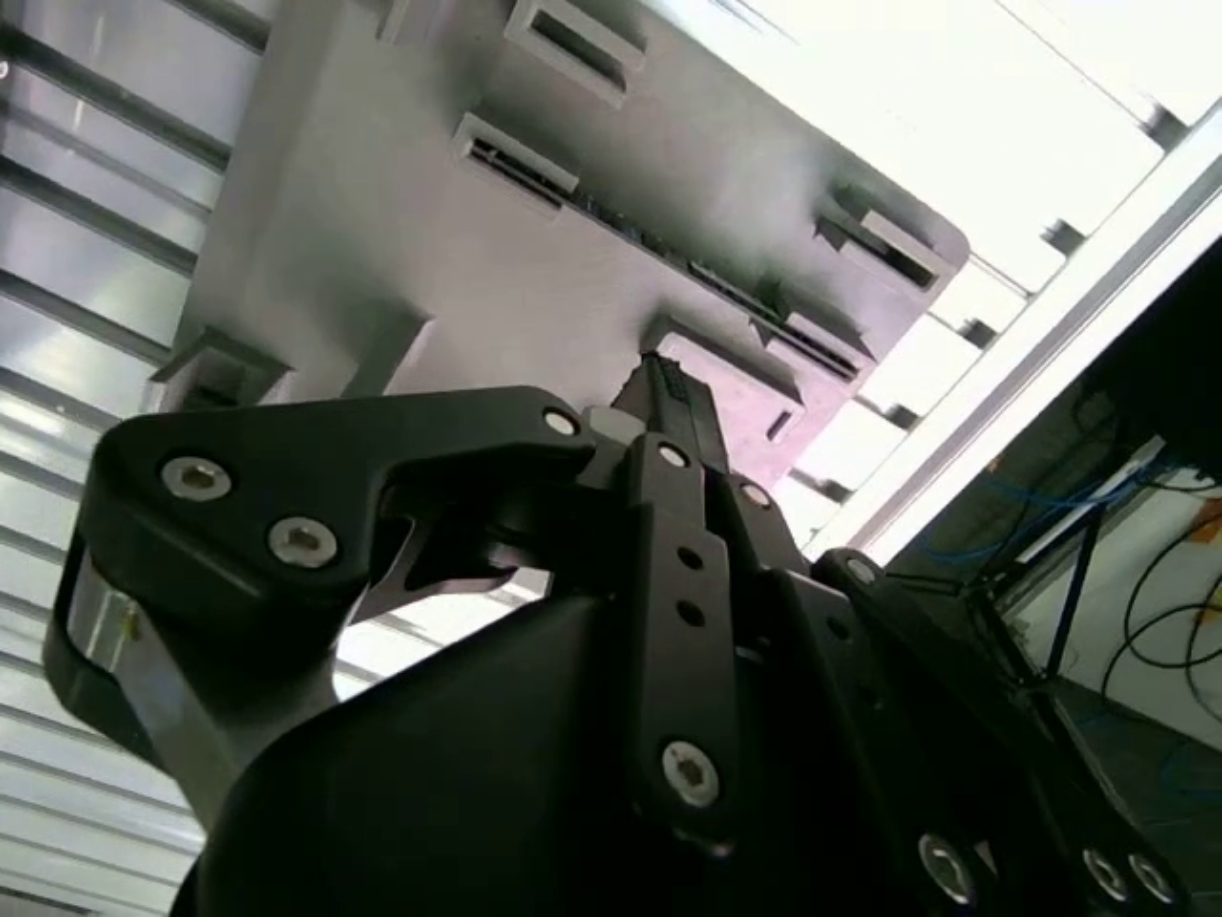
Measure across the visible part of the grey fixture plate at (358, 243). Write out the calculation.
Actual size ≈ 21.9 cm
Edge pixels: (234, 159), (943, 286)
Size in the image = √((943 - 234)² + (286 - 159)²) = 720 px
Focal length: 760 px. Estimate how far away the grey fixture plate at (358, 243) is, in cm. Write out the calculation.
Depth = focal length · actual size / size in the image = 760 · 21.9 / 720 = 23.1 cm
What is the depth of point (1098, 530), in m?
1.14
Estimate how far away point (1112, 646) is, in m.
1.33
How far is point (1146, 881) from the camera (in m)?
0.08
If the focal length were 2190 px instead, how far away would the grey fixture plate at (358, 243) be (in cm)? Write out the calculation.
Depth = focal length · actual size / size in the image = 2190 · 21.9 / 720 = 66.6 cm
